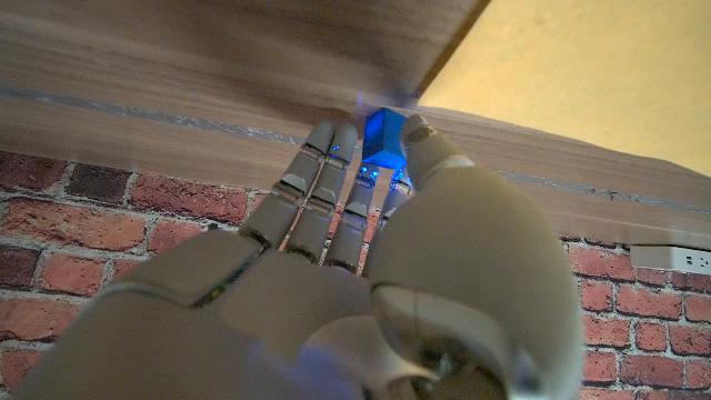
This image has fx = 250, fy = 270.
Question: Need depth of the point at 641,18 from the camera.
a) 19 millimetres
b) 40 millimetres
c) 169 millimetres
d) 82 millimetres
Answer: d)

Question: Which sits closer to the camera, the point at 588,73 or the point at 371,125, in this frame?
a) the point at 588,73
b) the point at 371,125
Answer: a)

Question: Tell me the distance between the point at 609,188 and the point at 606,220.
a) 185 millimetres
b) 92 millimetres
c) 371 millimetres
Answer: a)

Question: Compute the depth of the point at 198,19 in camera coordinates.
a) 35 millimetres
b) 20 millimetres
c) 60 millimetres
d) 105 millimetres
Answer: d)

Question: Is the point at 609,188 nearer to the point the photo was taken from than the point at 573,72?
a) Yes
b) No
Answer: b)

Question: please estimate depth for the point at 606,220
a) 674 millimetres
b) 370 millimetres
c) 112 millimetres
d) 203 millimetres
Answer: b)

